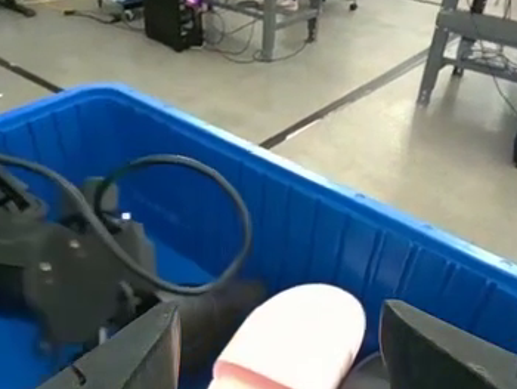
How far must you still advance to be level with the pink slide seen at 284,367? Approximately 232 millimetres
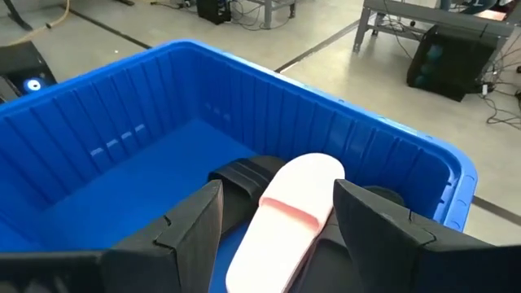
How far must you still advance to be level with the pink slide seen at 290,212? Approximately 222 millimetres
